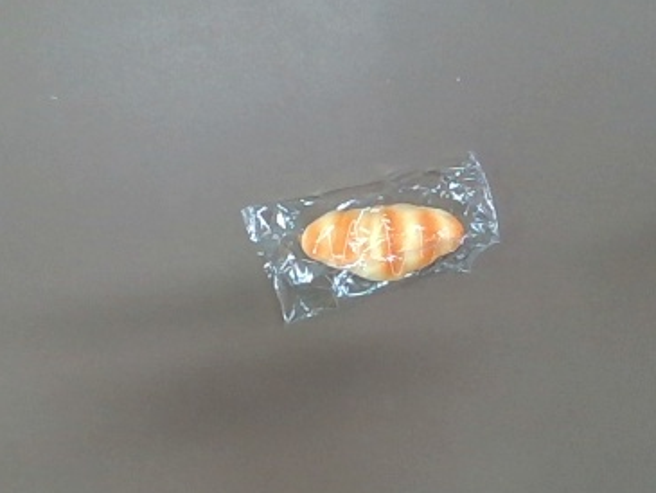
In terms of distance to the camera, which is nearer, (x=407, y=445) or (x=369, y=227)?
(x=369, y=227)

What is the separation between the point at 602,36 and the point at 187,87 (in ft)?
1.129

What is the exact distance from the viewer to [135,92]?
1.867 ft

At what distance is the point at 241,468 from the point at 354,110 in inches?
13.06

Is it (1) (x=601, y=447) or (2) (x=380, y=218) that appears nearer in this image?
(2) (x=380, y=218)

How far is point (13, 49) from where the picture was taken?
55.4cm

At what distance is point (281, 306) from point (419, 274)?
4.81 inches

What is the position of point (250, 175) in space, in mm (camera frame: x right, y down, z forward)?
(-66, -60, 588)

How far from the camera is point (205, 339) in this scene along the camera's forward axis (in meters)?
0.604

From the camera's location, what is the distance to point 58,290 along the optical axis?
0.586 m

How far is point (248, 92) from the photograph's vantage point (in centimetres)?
57.8

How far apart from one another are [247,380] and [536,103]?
1.118 feet

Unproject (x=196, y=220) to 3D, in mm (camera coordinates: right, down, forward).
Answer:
(-113, -22, 589)

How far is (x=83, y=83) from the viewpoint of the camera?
56.4cm

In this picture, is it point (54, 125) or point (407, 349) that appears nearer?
point (54, 125)

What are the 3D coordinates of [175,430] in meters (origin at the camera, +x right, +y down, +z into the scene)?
(-0.138, 0.166, 0.613)

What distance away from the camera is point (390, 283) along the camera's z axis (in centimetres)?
60.9

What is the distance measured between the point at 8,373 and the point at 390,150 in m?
0.388

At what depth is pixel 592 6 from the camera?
0.593 m

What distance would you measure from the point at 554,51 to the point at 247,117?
0.850 ft

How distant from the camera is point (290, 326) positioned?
1.995 ft
